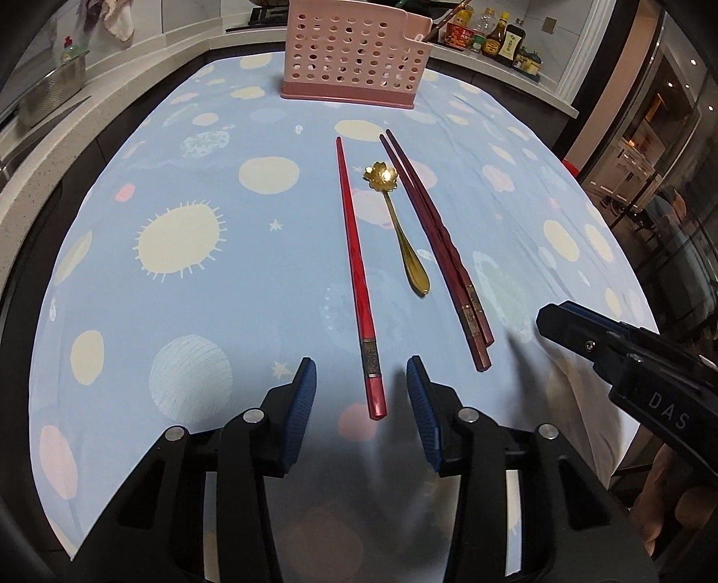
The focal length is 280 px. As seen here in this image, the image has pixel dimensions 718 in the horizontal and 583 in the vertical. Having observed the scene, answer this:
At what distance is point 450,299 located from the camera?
16.4 cm

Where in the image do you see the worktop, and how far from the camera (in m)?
[135, 314], 0.122 m

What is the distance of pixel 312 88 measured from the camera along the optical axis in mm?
279

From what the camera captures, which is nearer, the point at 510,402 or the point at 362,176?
the point at 510,402

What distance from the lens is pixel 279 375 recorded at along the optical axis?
12.5cm

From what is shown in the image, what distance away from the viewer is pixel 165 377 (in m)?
0.111

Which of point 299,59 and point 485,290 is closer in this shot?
point 485,290

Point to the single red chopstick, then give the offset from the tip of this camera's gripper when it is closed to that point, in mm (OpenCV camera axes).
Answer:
(357, 269), offset (-1, -47, 30)

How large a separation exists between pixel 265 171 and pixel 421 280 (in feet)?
0.481

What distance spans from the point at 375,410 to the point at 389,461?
0.026 meters

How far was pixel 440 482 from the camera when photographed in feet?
0.353

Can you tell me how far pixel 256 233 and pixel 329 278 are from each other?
5.8 cm

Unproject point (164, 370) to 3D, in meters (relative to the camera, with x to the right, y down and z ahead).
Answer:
(-0.101, 0.041, 0.113)

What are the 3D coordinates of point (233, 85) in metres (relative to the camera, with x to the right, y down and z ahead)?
(-0.190, -0.308, 0.296)

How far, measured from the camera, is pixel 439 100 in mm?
366

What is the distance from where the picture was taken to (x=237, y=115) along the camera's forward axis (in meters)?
0.242

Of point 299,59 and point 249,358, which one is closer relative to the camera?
point 249,358

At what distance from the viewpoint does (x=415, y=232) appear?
188 millimetres

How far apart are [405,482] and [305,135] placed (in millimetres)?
283
